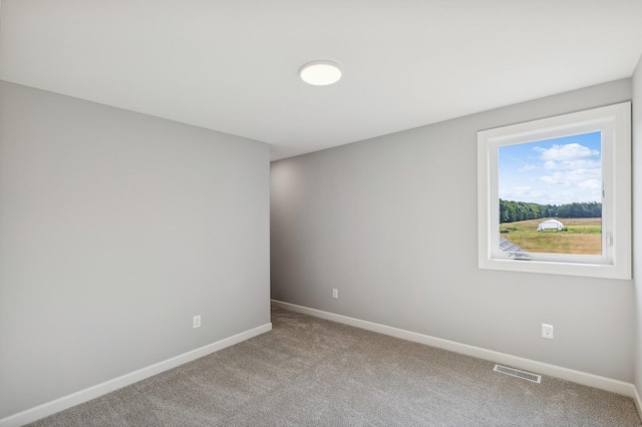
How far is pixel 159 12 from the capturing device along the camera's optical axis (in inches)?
58.4

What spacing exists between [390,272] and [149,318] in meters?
2.48

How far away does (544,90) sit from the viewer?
2443 mm

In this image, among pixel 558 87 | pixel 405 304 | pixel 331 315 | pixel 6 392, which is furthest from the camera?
pixel 331 315

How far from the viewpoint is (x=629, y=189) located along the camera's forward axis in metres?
2.19

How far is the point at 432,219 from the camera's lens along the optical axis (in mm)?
3240

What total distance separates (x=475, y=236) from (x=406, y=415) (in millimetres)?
1687

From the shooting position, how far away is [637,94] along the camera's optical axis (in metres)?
2.07

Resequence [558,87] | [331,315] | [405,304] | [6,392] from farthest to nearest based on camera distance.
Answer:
[331,315]
[405,304]
[558,87]
[6,392]

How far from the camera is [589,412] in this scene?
207 cm

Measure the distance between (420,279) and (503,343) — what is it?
91 cm

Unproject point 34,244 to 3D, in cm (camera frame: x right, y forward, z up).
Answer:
(-201, 217, -22)

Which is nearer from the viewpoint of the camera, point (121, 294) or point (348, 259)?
point (121, 294)

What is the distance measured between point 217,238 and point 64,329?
4.67ft

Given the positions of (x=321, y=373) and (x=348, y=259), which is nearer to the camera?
(x=321, y=373)

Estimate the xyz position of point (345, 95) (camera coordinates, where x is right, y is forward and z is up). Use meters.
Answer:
(0.20, 2.48, 0.95)

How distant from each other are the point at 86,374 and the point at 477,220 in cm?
353

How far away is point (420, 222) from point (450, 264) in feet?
1.72

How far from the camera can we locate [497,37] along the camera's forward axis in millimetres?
1721

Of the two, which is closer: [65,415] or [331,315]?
[65,415]

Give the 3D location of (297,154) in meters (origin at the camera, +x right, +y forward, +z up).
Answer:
(-0.34, 4.52, 0.86)

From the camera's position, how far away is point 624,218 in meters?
2.21

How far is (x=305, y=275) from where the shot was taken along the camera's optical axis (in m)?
4.46
